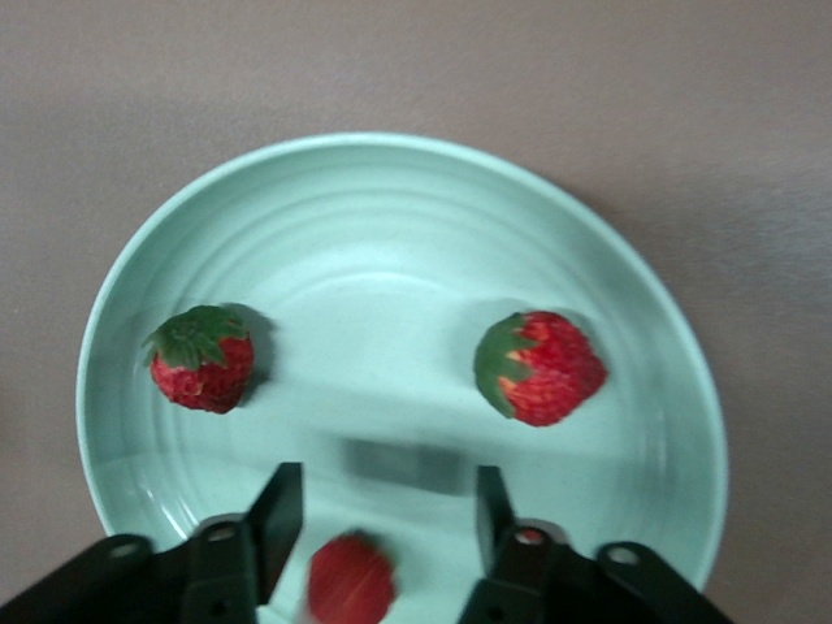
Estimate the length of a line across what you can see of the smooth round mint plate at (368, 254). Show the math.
Physical span ~ 18.6 cm
Edge pixels: (77, 391), (705, 364)
Span in pixels = sqrt((705 - 77)**2 + (391 - 364)**2) = 629 px
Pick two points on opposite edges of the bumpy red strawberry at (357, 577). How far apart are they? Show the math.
Physical span ~ 2.9 cm
Edge pixels: (308, 577), (393, 577)
Span in pixels = 393 - 308 = 85 px
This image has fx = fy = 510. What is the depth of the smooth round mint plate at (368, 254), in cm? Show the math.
Depth = focal length * physical span / span in pixels = 510 * 18.6 / 629 = 15.1 cm
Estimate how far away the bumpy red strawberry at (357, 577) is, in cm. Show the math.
Depth = focal length * physical span / span in pixels = 510 * 2.9 / 85 = 17.4 cm
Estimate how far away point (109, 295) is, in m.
0.152
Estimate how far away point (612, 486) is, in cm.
15.6
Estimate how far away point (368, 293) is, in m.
0.160
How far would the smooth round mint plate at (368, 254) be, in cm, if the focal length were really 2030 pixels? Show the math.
Depth = focal length * physical span / span in pixels = 2030 * 18.6 / 629 = 60.0 cm
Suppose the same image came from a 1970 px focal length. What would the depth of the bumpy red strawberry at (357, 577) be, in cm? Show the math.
Depth = focal length * physical span / span in pixels = 1970 * 2.9 / 85 = 67.2 cm
